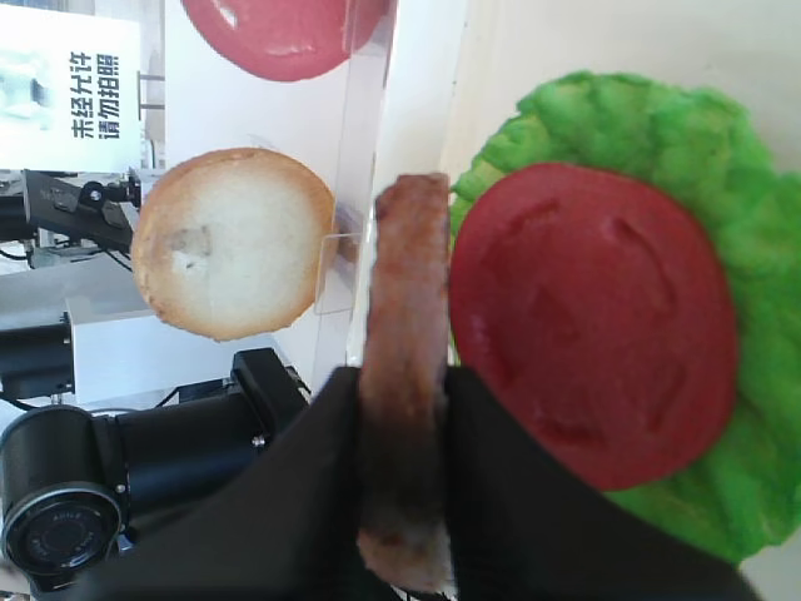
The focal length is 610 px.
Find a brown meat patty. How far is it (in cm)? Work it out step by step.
Pixel: (407, 288)
Edge pixels: (359, 382), (444, 382)
Span in pixels = 444 - 359 = 85 px
Real span ≈ 1.4 cm
Distance = focal length × real span / span in pixels = 610 × 1.4 / 85 = 10.0 cm
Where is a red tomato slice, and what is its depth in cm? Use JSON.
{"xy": [595, 326], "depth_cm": 14.6}
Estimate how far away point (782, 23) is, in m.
0.132
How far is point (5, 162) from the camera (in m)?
2.608
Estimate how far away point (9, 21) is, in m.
2.406
